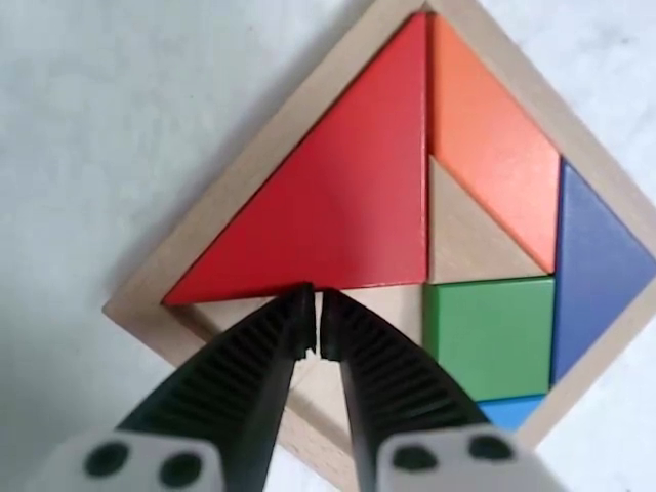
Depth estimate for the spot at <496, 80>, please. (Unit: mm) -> 120
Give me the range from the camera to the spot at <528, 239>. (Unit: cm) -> 12.7
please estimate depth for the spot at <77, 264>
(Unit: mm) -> 120
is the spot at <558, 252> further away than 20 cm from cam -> No.
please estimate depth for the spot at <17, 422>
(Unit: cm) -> 12.3
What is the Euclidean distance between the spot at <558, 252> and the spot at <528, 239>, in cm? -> 1.0
